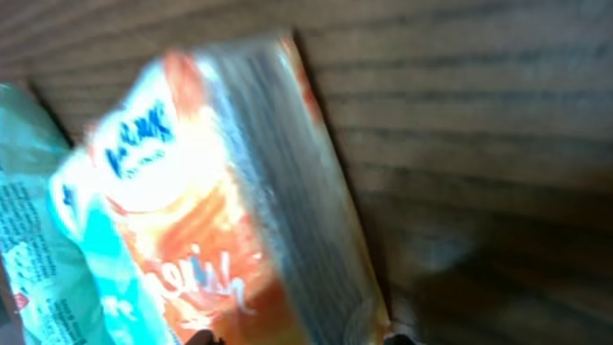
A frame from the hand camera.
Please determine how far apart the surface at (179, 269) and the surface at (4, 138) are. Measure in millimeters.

roughly 114 mm

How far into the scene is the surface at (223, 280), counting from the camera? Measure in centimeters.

roughly 8.6 cm

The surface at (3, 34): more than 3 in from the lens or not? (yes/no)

yes

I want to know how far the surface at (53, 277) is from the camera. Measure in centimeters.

roughly 14.8 cm

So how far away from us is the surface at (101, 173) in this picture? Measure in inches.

roughly 4.1 in

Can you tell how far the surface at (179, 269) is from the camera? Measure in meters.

roughly 0.096 m

